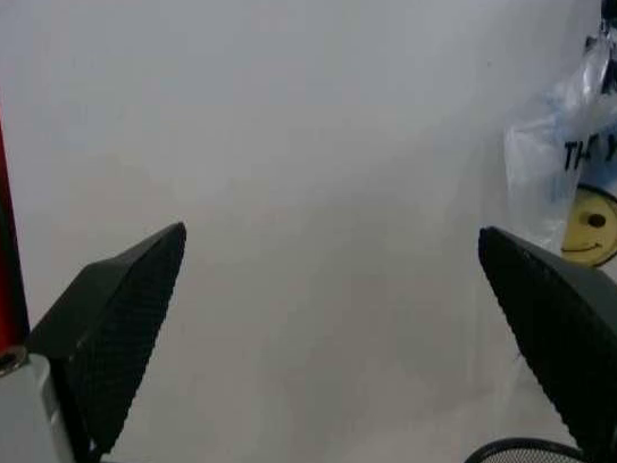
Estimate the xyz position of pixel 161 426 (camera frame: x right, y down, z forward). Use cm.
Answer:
(-23.9, 23.7, 59.1)

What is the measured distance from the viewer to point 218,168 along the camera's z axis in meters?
0.50

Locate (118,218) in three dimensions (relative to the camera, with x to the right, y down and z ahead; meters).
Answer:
(-0.275, -0.013, 0.525)

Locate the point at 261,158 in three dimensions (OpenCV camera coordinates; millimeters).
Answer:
(-63, -73, 495)

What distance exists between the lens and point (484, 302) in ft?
1.70

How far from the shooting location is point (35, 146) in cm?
51.1

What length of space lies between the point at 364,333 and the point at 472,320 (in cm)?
15.3

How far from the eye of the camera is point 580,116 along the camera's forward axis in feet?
1.39

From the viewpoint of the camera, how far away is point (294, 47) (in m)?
0.47

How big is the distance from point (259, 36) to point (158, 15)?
13.2cm

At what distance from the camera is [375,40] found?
1.505 feet

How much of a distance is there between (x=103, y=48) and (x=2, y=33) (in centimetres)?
14.1

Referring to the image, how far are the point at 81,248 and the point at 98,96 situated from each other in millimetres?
172

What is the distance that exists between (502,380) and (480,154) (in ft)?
0.83

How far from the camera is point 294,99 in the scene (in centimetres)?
47.8

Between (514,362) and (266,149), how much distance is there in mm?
420

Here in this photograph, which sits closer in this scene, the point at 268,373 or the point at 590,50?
the point at 590,50

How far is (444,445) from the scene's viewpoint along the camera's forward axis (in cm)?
56.7

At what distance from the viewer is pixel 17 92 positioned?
49.7cm
